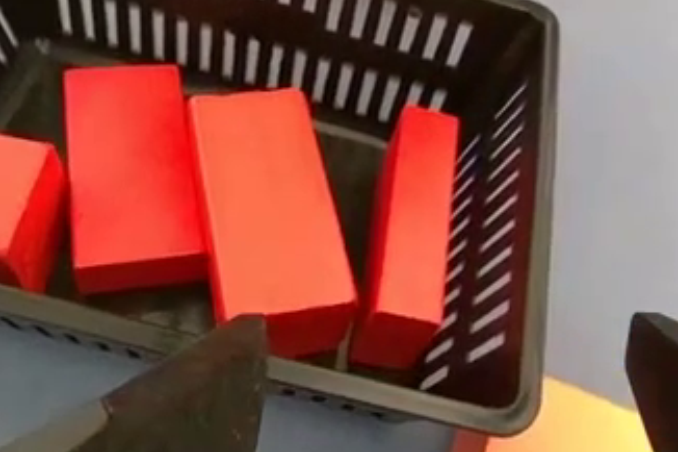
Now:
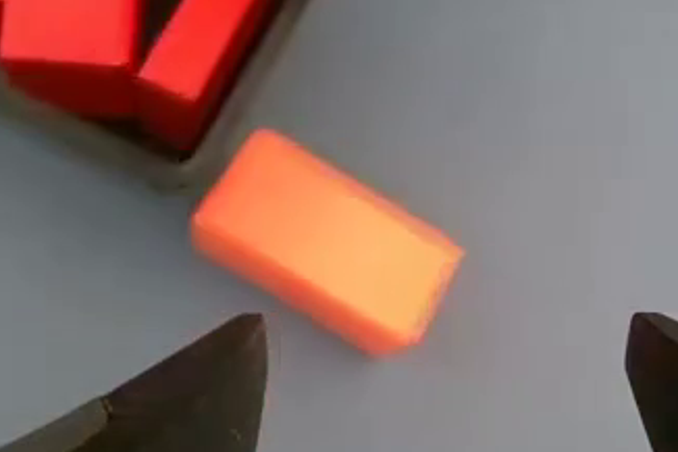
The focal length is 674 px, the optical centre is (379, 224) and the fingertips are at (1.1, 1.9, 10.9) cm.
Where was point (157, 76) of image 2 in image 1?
[394, 307]
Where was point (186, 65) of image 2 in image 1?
[421, 292]
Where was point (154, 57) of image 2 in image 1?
[385, 287]
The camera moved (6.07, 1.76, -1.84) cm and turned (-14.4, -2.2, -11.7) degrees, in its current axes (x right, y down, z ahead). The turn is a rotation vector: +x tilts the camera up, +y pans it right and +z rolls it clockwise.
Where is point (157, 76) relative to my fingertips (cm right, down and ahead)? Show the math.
Match in image 1: (394, 307)
Lens distortion: small
With the camera's turn undone = (394, 307) rotated by (14.4, 2.2, 11.7) degrees = (420, 142)
Disparity in x = 420 - 157 = 263 px
Pixels from centre = 420 - 379 = 41 px
Depth = (focal length * move right - pixels from centre * move ahead) / disparity = (674 * 6.07 - 41 * (-1.84)) / 263 = (4091.18 - (-75.44)) / 263 = 4166.62 / 263 = 15.8 cm
Right of the camera = (x - centre x) * depth / focal length = (157 - 379) * 15.8 / 674 = -5.2 cm
Down from the camera = (y - centre y) * depth / focal length = (76 - 224) * 15.8 / 674 = -3.5 cm
Offset = (right, down, depth) - fingertips = (-5.2, -3.5, 15.8) - (1.1, 1.9, 10.9) = (-6.3, -5.4, 4.9) cm
Between the fingers? no
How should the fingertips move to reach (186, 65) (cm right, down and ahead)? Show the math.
Match in image 1: (421, 292)
Lens distortion: small
With the camera's turn undone = (421, 292) rotated by (14.4, 2.2, 11.7) degrees = (450, 133)
Disparity in x = 450 - 186 = 264 px
Pixels from centre = 450 - 379 = 71 px
Depth = (focal length * move right - pixels from centre * move ahead) / disparity = (674 * 6.07 - 71 * (-1.84)) / 264 = (4091.18 - (-130.64)) / 264 = 4221.82 / 264 = 16.0 cm
Right of the camera = (x - centre x) * depth / focal length = (186 - 379) * 16.0 / 674 = -4.6 cm
Down from the camera = (y - centre y) * depth / focal length = (65 - 224) * 16.0 / 674 = -3.8 cm
Offset = (right, down, depth) - fingertips = (-4.6, -3.8, 16.0) - (1.1, 1.9, 10.9) = (-5.7, -5.7, 5.1) cm
Between the fingers? no
